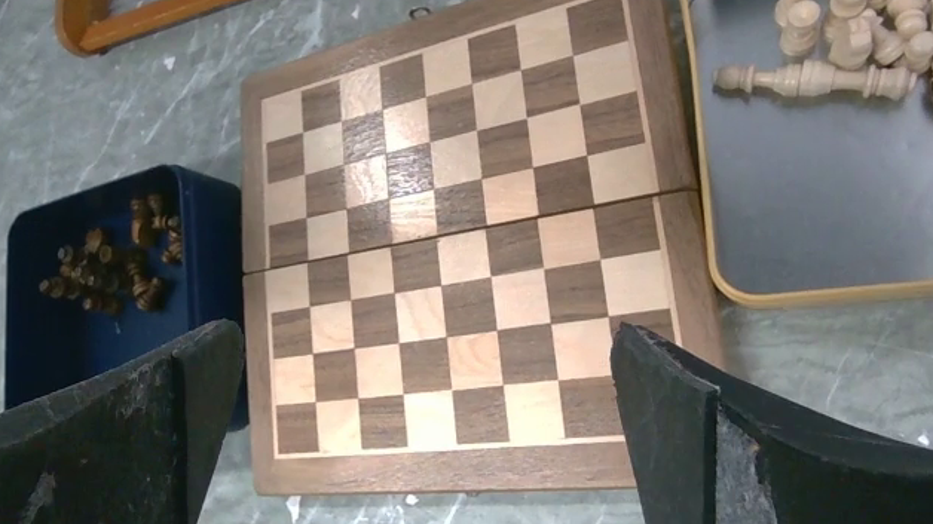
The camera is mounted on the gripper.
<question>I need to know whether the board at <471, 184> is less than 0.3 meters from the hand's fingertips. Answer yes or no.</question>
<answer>Yes.</answer>
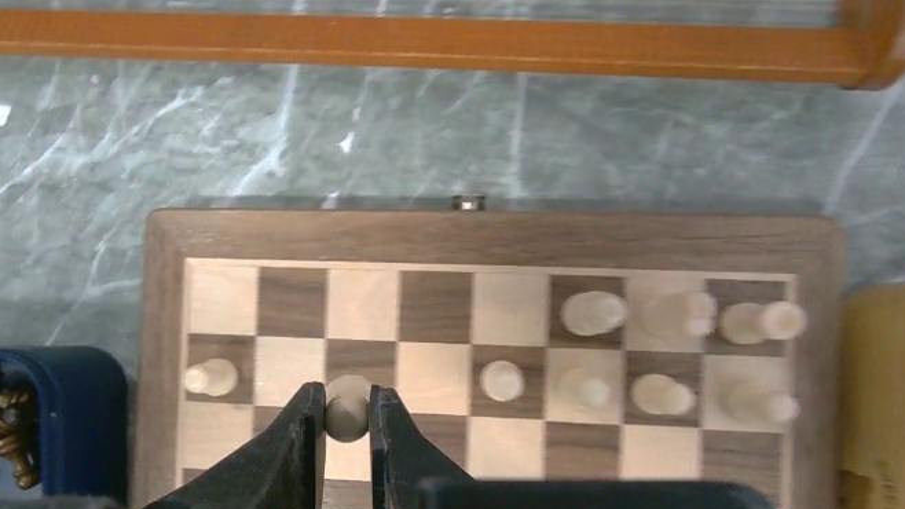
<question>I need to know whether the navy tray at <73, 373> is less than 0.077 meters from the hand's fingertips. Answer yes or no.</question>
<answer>No.</answer>
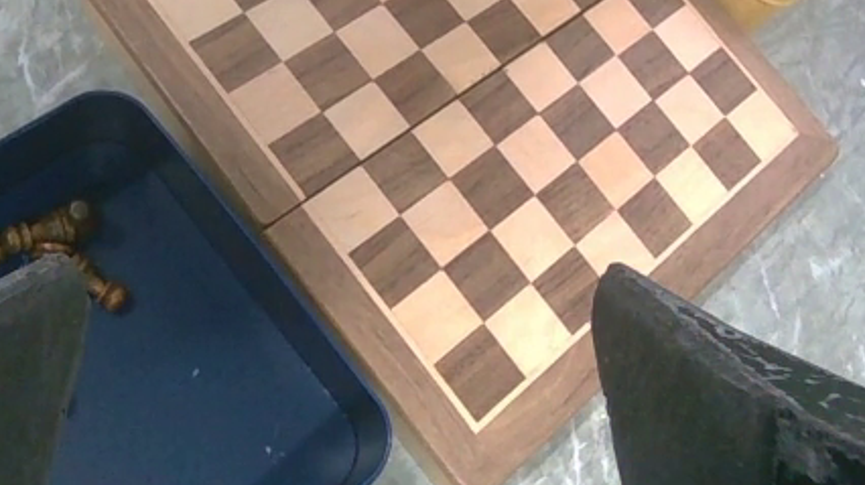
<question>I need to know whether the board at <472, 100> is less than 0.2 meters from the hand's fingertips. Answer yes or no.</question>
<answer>No.</answer>
